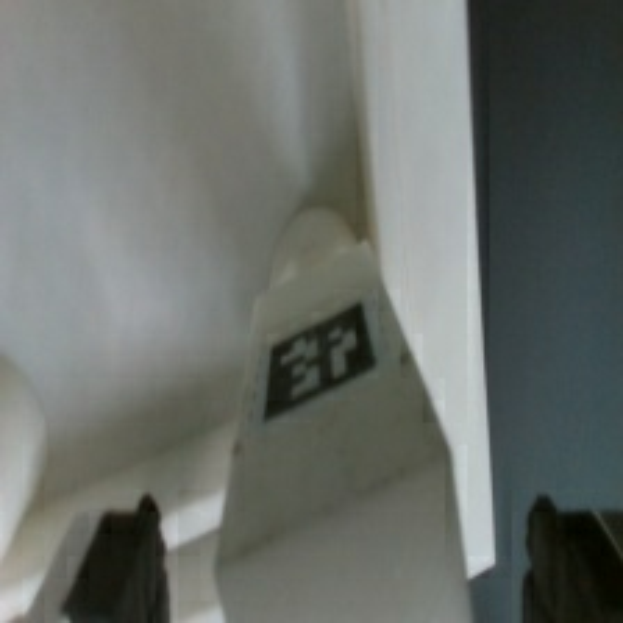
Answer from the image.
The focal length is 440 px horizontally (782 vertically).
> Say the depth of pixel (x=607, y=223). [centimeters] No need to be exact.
It's roughly 16 centimeters from the lens.
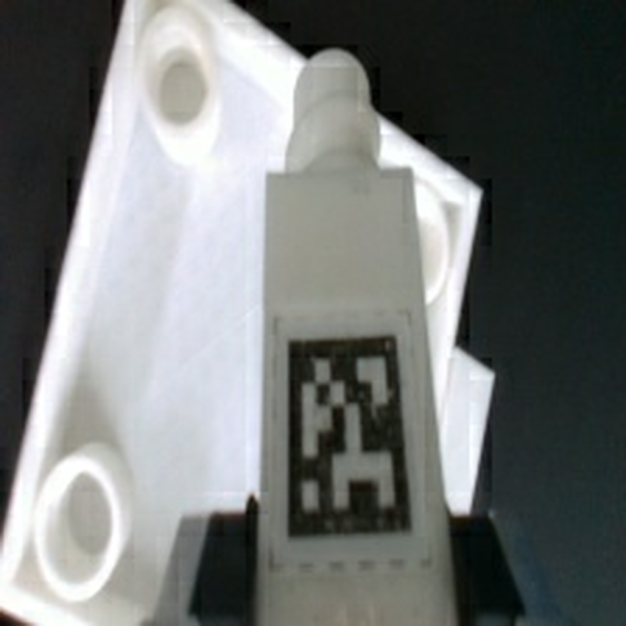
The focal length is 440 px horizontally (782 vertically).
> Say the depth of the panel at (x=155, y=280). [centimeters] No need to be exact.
It's roughly 21 centimeters from the lens.
